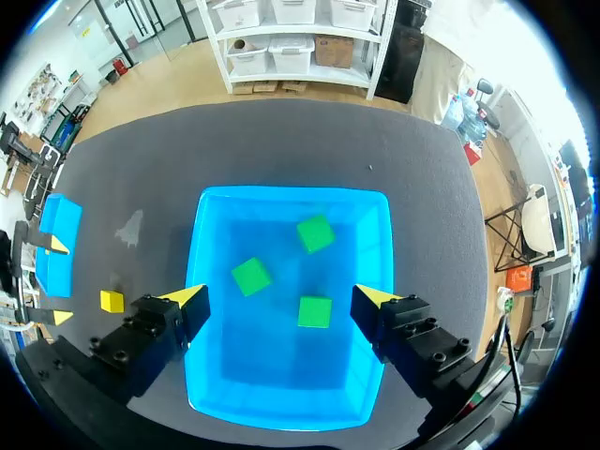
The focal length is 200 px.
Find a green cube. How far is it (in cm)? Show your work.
Pixel: (250, 276)
Edges: (243, 263), (259, 290)
Size in pixels = √((259 − 243)² + (290 − 263)²) = 31 px
Physical size ≈ 3.1 cm
Depth = focal length × physical size / size in pixels = 200 × 3.1 / 31 = 20.0 cm
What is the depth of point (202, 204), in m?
0.165
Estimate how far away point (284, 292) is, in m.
0.207
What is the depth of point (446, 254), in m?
0.205
